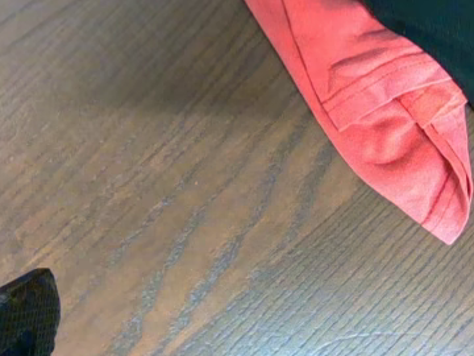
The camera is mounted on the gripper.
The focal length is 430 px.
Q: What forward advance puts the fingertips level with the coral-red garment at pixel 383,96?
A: 133 mm
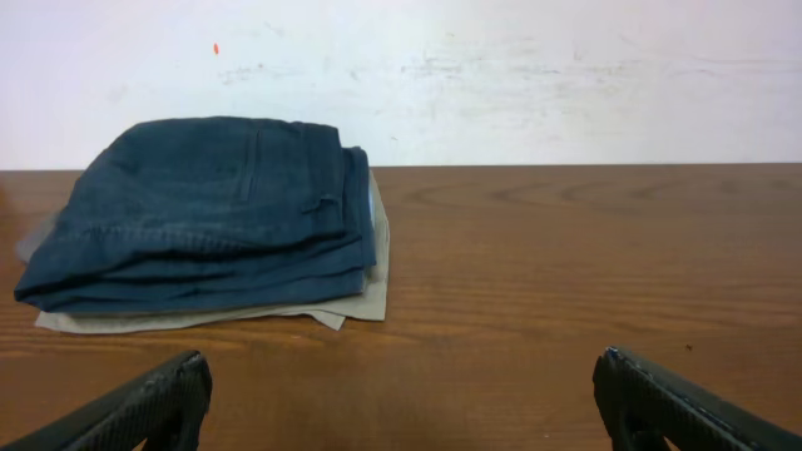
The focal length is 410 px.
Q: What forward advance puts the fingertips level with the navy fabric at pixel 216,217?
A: 216 mm
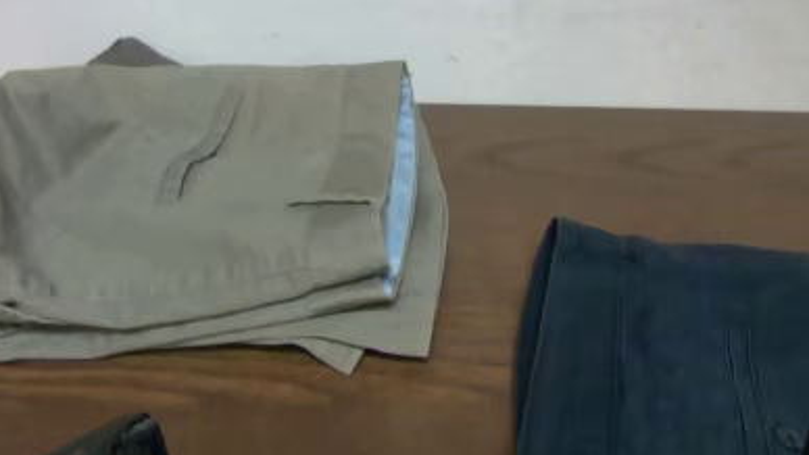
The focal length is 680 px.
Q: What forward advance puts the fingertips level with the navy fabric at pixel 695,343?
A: 208 mm
